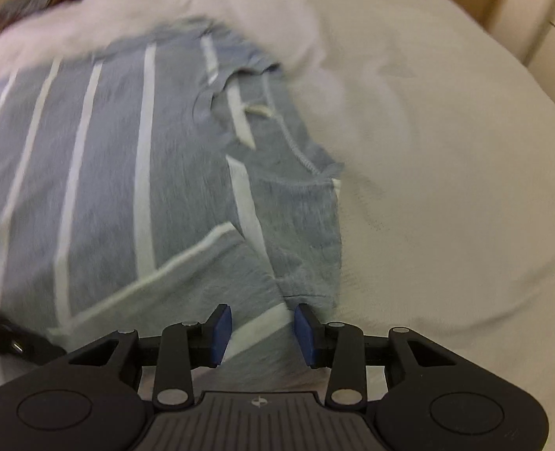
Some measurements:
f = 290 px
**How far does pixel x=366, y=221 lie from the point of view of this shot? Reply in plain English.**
The distance between the lens and pixel x=366, y=221 is 8.2 inches.

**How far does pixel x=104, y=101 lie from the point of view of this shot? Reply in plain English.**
The distance between the lens and pixel x=104, y=101 is 10.2 inches.

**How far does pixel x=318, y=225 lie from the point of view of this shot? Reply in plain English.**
The distance between the lens and pixel x=318, y=225 is 7.7 inches.

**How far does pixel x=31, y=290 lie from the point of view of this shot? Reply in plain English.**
The distance between the lens and pixel x=31, y=290 is 6.4 inches.

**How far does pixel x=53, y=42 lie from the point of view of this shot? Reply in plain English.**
The distance between the lens and pixel x=53, y=42 is 12.5 inches.

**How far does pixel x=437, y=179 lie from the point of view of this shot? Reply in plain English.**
The distance between the lens and pixel x=437, y=179 is 9.3 inches.

